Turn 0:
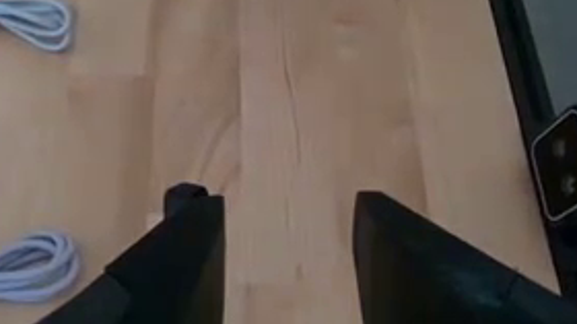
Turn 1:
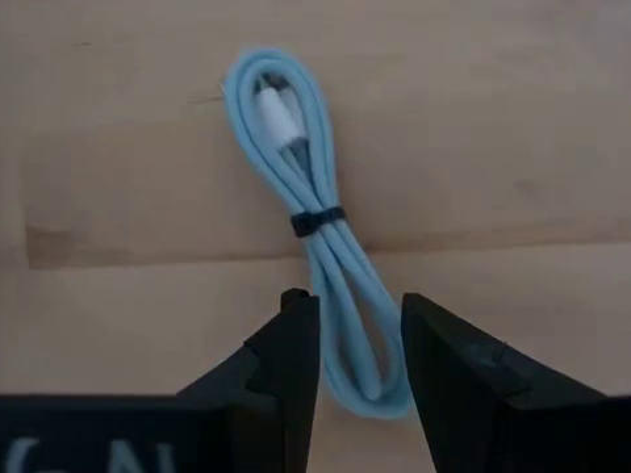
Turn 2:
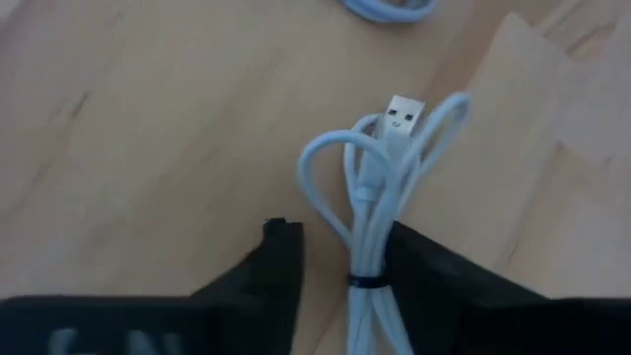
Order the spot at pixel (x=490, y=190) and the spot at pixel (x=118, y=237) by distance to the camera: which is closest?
spot at pixel (x=118, y=237)

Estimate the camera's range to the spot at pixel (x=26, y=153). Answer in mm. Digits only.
94

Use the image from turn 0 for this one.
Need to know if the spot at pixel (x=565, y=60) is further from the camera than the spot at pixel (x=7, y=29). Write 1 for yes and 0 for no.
1

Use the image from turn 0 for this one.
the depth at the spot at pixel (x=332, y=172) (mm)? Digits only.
345

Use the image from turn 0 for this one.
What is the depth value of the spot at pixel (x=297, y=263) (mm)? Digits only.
322

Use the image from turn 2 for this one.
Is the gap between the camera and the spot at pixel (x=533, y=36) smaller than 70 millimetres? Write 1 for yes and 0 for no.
0

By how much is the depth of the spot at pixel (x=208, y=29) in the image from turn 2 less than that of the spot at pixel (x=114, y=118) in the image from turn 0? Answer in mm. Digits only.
242

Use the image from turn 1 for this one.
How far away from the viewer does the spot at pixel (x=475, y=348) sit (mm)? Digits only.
73

